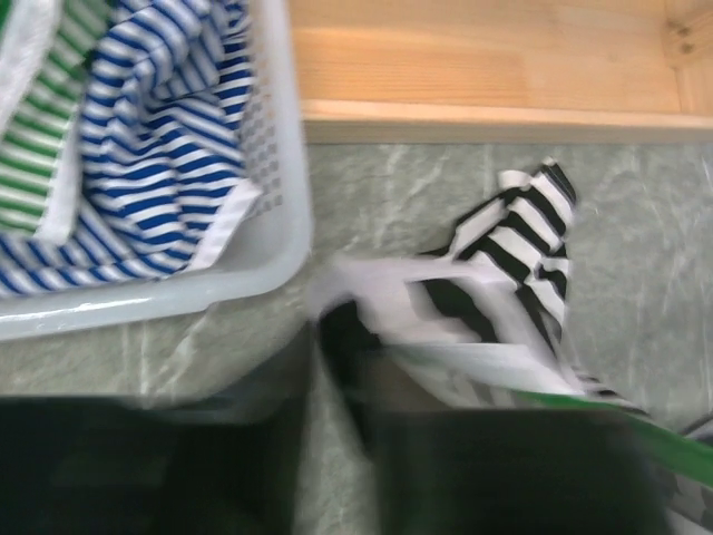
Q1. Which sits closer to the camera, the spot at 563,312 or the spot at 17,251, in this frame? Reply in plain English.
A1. Looks like the spot at 17,251.

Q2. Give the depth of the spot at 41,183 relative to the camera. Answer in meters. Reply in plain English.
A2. Roughly 0.187 metres from the viewpoint.

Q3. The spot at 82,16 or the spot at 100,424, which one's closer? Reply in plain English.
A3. The spot at 100,424, by the look of it.

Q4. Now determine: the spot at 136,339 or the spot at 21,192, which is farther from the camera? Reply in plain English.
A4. I'd go with the spot at 136,339.

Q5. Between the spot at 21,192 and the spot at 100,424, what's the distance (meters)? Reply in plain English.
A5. I'd say 0.199 metres.

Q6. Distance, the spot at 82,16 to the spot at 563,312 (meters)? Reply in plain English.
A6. The distance is about 0.442 metres.

